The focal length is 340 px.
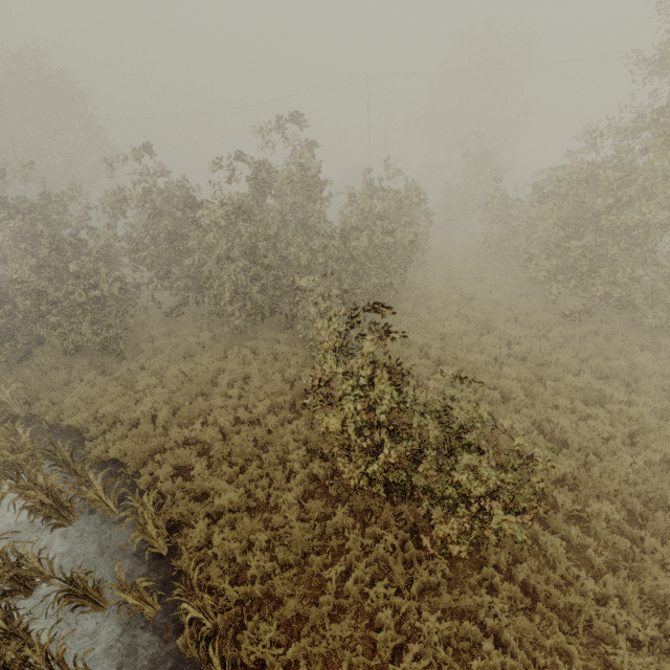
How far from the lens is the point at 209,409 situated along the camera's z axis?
34.0ft

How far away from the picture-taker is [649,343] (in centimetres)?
1111

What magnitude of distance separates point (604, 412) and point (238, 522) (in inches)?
362

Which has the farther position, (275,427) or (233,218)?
(233,218)

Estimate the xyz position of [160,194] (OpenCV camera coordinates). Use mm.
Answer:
(-7146, -5773, 13734)

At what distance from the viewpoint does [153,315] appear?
53.6ft

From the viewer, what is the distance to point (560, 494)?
6.70 m

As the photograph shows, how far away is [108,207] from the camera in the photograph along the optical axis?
12844mm

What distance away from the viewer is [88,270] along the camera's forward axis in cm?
1188

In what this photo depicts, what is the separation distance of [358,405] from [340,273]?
9.52 m

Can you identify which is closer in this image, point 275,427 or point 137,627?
point 137,627

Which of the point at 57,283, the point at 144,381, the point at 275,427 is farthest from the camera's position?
the point at 57,283

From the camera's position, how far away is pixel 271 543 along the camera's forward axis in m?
6.88

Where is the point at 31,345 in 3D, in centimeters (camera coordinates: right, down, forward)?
(-1271, 46, 1405)

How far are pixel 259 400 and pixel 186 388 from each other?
2.44 metres

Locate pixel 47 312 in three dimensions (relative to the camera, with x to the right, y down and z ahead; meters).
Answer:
(-10.70, -0.84, 12.48)

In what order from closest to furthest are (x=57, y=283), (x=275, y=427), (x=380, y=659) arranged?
1. (x=380, y=659)
2. (x=275, y=427)
3. (x=57, y=283)

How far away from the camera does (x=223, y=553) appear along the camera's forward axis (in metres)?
6.71

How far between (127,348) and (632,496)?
16.4 m

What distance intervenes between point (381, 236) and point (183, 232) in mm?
7854

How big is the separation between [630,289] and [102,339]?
709 inches

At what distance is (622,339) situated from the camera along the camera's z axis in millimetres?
11633

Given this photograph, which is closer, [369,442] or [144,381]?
[369,442]
